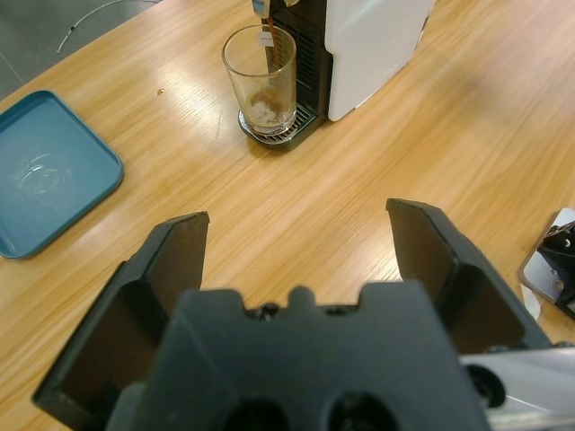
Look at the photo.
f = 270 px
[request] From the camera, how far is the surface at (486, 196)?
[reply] ~310 millimeters.
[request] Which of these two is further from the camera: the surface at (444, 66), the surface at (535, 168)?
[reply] The surface at (444, 66).
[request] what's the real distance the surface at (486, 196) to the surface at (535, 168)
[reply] ~80 millimeters.
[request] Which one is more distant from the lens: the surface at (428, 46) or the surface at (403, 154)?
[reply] The surface at (428, 46).
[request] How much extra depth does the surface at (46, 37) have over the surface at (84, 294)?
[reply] ~1366 millimeters.
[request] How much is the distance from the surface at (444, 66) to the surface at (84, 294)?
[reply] ~552 millimeters.
